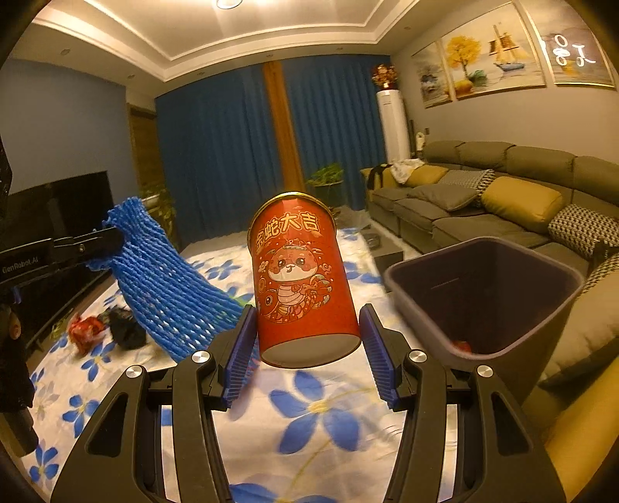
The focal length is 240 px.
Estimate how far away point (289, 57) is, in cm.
248.8
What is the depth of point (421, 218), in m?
1.54
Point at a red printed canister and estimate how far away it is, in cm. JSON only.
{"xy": [308, 325], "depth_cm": 9.4}
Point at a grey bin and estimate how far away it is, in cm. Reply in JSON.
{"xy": [493, 294], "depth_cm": 32.1}
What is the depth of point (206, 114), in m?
2.69
